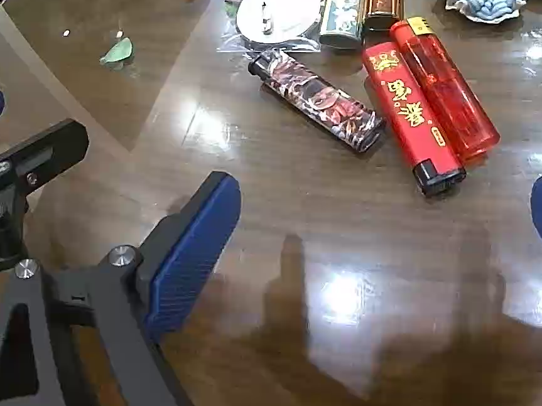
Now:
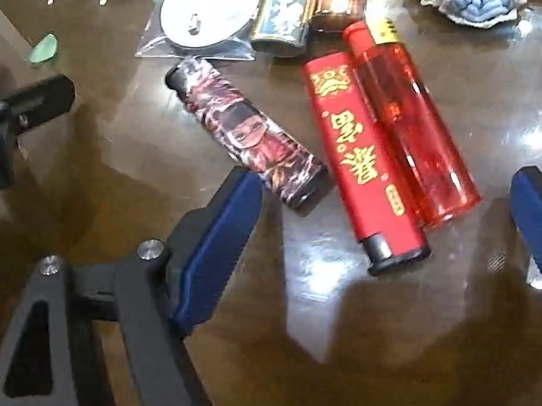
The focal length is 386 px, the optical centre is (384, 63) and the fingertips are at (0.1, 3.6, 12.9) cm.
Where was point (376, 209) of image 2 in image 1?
[425, 143]
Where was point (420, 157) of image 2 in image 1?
[454, 109]
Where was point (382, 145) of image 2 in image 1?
[425, 102]
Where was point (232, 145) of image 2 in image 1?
[311, 108]
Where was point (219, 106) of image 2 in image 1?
[299, 82]
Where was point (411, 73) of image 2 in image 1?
[443, 54]
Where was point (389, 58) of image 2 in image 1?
[426, 44]
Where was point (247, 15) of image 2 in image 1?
[311, 19]
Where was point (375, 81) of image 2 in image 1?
[416, 60]
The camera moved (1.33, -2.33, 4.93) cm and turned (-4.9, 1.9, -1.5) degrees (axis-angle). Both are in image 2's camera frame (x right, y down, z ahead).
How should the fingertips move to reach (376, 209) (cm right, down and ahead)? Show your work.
Match in image 1: (425, 143)
Lens distortion: small
Without the rotation = (425, 143) rotated by (4.9, -1.9, 1.5) degrees = (410, 110)
Shift in y = 110 - 209 = -99 px
Pixels from centre = 110 - 63 = 47 px
Depth = (focal length · move down - pixels from centre · move ahead) / shift = (386 · (-2.33) - 47 · 4.93) / (-99) = (-899.38 - 231.71) / (-99) = -1131.09 / (-99) = 11.4 cm
Right of the camera ≈ -0.2 cm
Down from the camera ≈ 4.5 cm
From the fingertips = (right, down, depth) - fingertips = (-0.2, 4.5, 11.4) - (0.1, 3.6, 12.9) = (-0.3, 0.9, -1.5) cm
If I closed now, would that point be between the fingertips? yes
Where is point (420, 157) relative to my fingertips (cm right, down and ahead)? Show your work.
Match in image 1: (454, 109)
Lens distortion: small
Without the rotation = (454, 109) rotated by (4.9, -1.9, 1.5) degrees = (440, 77)
Shift in y = 77 - 157 = -80 px
Pixels from centre = 77 - 63 = 14 px
Depth = (focal length · move down - pixels from centre · move ahead) / shift = (386 · (-2.33) - 14 · 4.93) / (-80) = (-899.38 - 69.02) / (-80) = -968.4 / (-80) = 12.1 cm
Right of the camera = (x - centre x) · depth / focal length = (420 - 384) · 12.1 / 386 = 1.1 cm
Down from the camera = (y - centre y) · depth / focal length = (157 - 63) · 12.1 / 386 = 2.9 cm
From the fingertips = (right, down, depth) - fingertips = (1.1, 2.9, 12.1) - (0.1, 3.6, 12.9) = (1.0, -0.7, -0.8) cm
If I closed now, would that point be between the fingertips? yes
